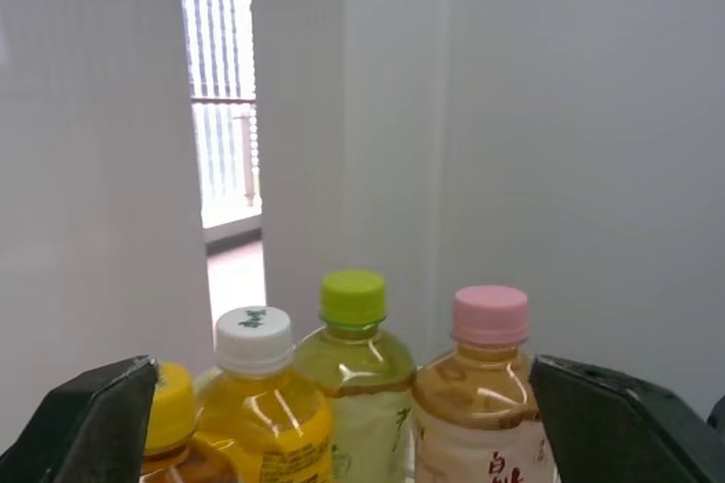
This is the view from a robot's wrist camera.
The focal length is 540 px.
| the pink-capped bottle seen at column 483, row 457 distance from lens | 22.4 centimetres. |
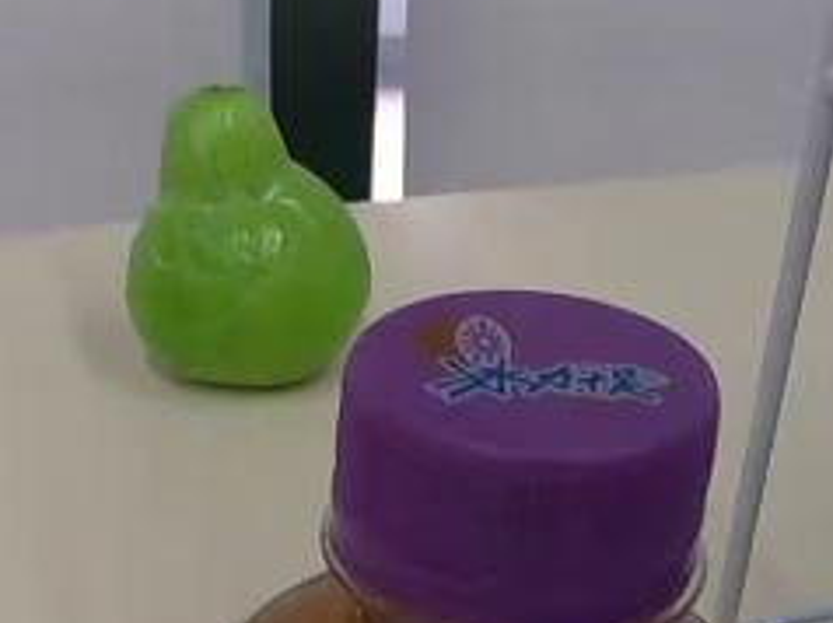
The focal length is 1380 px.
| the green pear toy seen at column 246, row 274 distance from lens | 40.4 centimetres. |
